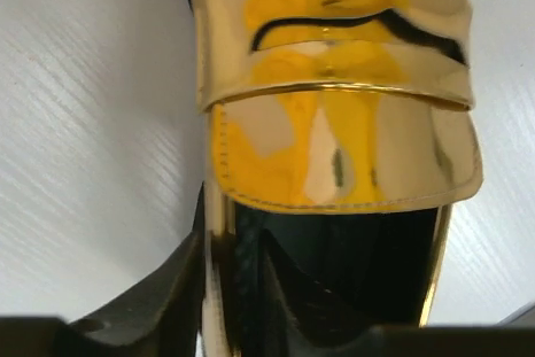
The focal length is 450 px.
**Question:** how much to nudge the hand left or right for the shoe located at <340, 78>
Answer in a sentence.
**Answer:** Taken left-right from the claw, the shoe located at <340, 78> is located 27mm to the right.

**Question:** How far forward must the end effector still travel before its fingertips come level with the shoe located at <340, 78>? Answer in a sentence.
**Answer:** Only counting the approach direction, the shoe located at <340, 78> is forward of the fingertip plane by 5mm.

